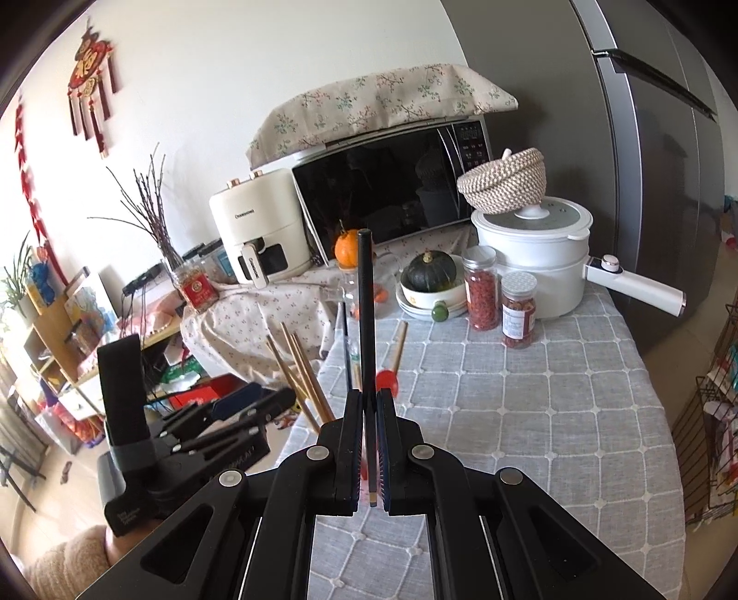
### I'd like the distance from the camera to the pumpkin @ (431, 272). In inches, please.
Around 20.8 in.

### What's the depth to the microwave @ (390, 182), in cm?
About 56.8 cm.

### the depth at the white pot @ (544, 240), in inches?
Maybe 14.1 in.

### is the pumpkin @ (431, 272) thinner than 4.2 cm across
no

